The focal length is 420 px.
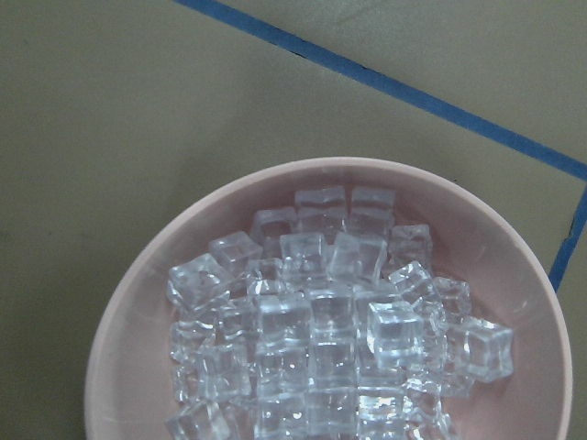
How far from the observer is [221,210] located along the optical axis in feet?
0.591

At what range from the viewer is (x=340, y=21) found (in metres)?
0.258

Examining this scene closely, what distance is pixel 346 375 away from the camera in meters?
0.211

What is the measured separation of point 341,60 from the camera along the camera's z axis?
26.0cm

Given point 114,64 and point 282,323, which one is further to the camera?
point 114,64

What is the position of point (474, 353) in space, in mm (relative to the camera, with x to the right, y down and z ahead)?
(92, 69, 216)

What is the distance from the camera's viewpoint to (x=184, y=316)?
0.214 meters

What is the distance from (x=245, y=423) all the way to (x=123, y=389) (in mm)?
65

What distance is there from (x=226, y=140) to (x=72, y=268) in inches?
4.74

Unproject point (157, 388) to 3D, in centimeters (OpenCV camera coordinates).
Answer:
(-7.0, 8.6, 21.5)

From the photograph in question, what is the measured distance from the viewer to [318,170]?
0.563 feet

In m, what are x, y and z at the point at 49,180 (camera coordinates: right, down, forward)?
(-0.145, -0.023, 0.252)

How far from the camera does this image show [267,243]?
0.213 meters

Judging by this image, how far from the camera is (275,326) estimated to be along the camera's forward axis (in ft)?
0.685

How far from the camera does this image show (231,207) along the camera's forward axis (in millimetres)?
185

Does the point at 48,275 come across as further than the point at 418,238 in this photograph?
Yes

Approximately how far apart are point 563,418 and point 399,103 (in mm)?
186

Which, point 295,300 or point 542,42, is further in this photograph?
point 542,42

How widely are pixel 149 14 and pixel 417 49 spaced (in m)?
0.163

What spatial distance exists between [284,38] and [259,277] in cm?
14.6

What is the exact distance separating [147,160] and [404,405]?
19.9 cm
